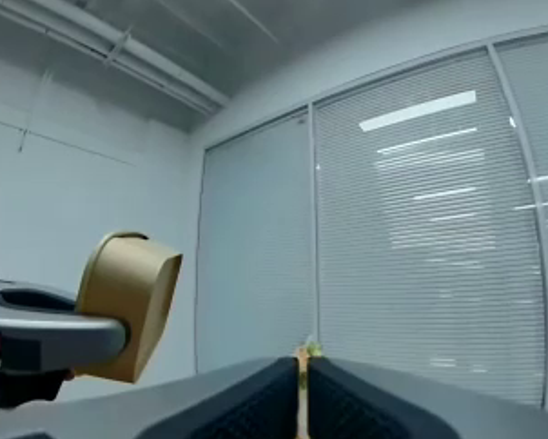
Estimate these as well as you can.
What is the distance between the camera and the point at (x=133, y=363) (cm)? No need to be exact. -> Maybe 17cm.
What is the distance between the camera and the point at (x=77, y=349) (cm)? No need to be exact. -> Maybe 14cm.
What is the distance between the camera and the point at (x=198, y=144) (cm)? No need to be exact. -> Maybe 223cm.
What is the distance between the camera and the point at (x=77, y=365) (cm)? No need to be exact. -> Maybe 14cm.
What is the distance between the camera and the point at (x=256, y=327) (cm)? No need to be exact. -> Maybe 155cm.
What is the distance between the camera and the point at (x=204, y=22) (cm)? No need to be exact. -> Maybe 197cm.
